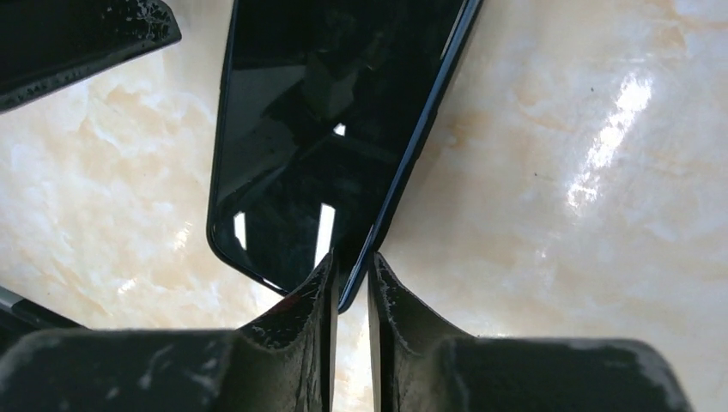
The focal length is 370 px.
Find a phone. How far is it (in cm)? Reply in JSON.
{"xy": [340, 64], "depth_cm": 13.0}
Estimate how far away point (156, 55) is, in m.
0.156
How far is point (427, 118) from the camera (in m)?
0.129
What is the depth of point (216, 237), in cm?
17.8
